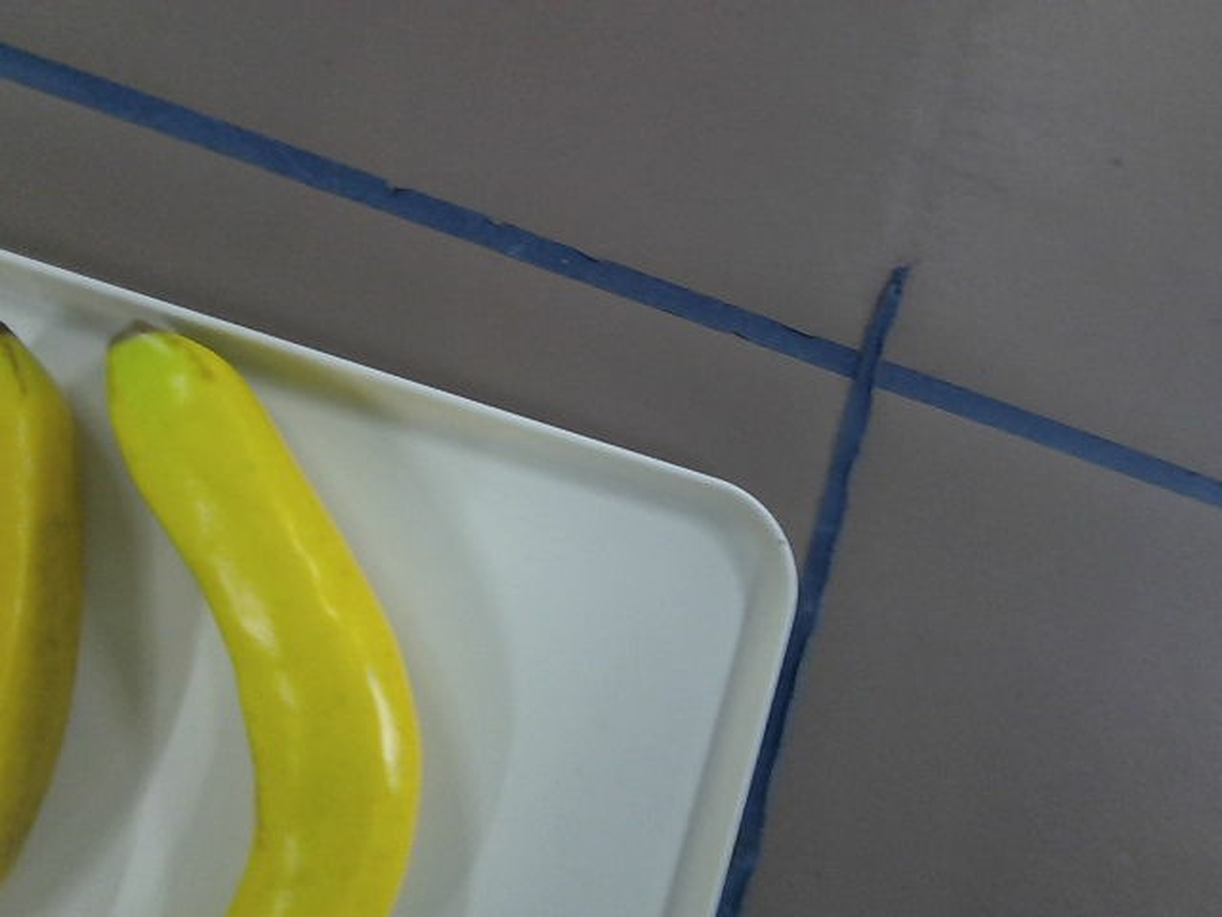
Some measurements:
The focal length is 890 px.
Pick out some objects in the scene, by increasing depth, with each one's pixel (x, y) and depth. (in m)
1. yellow banana: [41, 495], 0.207 m
2. yellow banana: [323, 688], 0.212 m
3. blue tape: [54, 79], 0.250 m
4. white plastic tray: [594, 635], 0.263 m
5. blue tape: [858, 405], 0.292 m
6. blue tape: [1033, 426], 0.306 m

